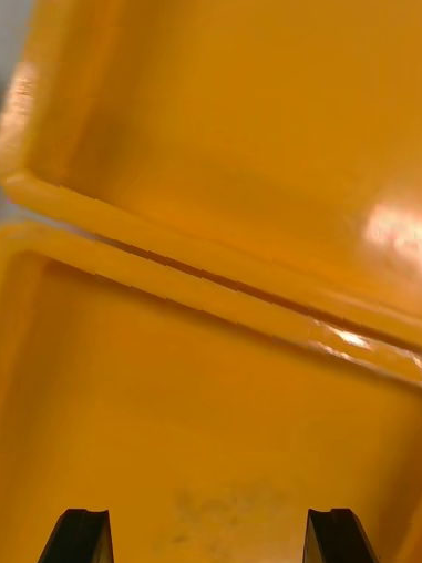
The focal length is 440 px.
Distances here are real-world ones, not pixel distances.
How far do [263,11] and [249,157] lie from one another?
0.087 meters

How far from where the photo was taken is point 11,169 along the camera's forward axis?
0.666 feet

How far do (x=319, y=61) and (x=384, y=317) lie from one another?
0.166m

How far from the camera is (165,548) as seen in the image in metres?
0.288

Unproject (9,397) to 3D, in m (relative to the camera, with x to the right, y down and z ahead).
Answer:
(-0.127, 0.073, 0.271)

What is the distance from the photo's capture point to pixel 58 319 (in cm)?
27.2

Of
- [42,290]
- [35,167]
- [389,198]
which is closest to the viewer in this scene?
[35,167]

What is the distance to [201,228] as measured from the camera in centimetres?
27.9

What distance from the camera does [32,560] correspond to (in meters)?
0.278

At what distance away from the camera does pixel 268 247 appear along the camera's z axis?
0.932ft

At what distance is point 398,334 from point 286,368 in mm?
84

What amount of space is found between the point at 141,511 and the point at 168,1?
0.323m

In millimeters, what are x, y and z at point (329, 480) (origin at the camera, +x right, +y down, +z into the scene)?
(84, 141, 300)

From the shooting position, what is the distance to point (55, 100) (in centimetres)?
21.5

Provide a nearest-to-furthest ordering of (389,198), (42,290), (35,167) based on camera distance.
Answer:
(35,167) < (42,290) < (389,198)

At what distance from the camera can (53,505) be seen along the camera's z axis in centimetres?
27.8

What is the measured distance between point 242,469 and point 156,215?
17.9 centimetres

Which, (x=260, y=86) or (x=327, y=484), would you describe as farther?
(x=327, y=484)

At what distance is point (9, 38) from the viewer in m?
0.262

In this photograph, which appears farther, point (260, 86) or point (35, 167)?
point (260, 86)

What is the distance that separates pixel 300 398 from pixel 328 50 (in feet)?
0.736

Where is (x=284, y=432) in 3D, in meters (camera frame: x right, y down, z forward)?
(0.050, 0.104, 0.293)
